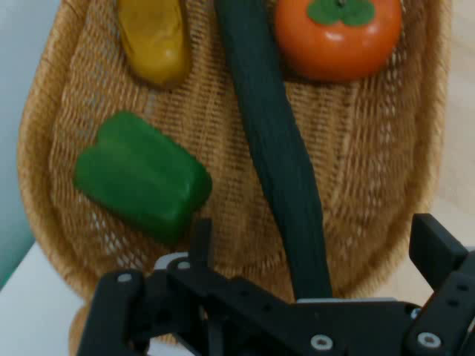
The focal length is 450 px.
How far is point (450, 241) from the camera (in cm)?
15.3
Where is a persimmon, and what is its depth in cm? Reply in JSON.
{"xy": [338, 41], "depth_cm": 29.6}
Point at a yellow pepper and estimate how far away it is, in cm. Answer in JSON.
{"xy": [154, 38], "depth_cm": 31.9}
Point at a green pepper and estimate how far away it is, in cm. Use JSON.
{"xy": [142, 174], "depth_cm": 28.2}
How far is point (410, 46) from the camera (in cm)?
31.3
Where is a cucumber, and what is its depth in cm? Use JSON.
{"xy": [274, 133], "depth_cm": 28.3}
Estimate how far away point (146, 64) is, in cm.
31.9
